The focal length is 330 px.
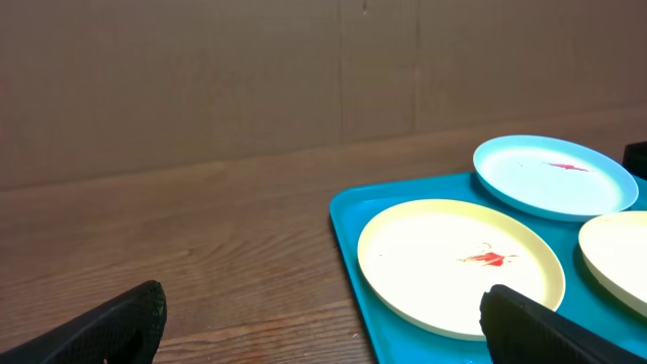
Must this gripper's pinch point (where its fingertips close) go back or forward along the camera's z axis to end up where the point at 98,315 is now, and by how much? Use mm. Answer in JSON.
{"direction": "back", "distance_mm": 26}

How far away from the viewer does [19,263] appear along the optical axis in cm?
38.2

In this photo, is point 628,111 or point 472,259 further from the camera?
point 628,111

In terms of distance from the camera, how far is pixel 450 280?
12.35 inches

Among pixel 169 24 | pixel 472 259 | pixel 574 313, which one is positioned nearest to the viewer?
pixel 574 313

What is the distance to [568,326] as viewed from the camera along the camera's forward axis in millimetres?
68

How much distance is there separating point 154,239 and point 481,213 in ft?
1.303

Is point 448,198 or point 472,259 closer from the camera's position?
point 472,259

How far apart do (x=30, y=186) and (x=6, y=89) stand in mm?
161

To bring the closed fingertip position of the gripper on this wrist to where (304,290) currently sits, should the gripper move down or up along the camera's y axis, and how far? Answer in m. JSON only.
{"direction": "down", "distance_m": 0.072}

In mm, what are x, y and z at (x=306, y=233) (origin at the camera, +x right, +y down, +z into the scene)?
(-23, 61, 400)

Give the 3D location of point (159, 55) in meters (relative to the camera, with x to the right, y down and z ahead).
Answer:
(-0.263, -0.202, 0.515)

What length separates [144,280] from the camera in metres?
0.347

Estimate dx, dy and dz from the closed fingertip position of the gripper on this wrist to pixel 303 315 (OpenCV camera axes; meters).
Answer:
(-0.019, 0.086, 0.201)

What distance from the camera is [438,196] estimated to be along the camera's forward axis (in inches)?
17.50

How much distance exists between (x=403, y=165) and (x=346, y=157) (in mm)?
102

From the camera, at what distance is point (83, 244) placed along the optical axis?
40.7 centimetres

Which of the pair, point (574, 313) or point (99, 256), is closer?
point (574, 313)

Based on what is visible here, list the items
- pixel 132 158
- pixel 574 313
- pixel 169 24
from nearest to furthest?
pixel 574 313 < pixel 169 24 < pixel 132 158

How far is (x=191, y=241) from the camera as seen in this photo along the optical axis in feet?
1.312

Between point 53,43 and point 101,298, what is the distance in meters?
0.401

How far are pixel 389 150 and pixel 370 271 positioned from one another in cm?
31.7

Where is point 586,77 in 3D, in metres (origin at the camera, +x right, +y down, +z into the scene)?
(0.551, -0.223, 0.684)

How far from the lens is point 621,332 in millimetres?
261

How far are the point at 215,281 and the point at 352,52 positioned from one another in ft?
1.418

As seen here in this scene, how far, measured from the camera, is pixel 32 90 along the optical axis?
50.5 centimetres

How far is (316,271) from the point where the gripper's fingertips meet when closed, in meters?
0.254
